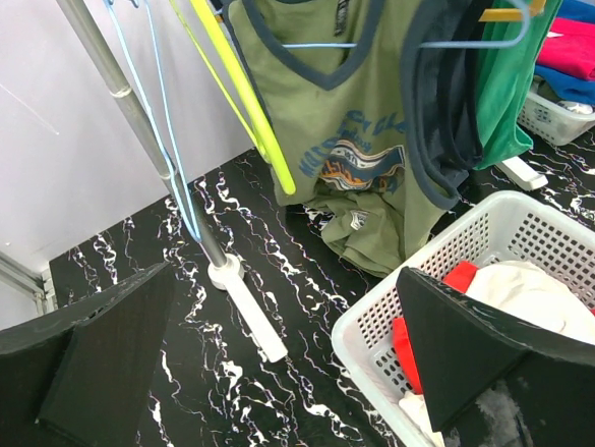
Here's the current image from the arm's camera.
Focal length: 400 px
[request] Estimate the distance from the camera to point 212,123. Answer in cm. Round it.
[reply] 78 centimetres.
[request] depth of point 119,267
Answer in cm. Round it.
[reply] 75 centimetres.
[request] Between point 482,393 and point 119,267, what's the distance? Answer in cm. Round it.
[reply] 76 centimetres.
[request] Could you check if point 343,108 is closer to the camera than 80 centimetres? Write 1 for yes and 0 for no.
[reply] 1
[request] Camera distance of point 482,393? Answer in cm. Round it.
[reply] 9 centimetres.
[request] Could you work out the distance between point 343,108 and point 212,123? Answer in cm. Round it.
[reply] 38 centimetres.
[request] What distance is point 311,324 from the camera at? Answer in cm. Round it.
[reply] 62 centimetres.
